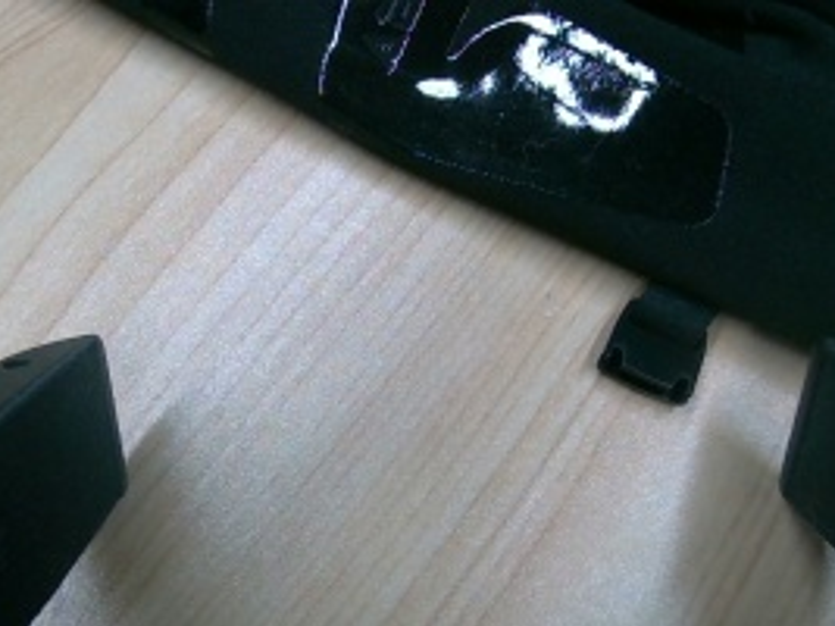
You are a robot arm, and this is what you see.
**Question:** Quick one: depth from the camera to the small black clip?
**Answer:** That's 10 centimeters.

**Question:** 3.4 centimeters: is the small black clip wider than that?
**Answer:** nope

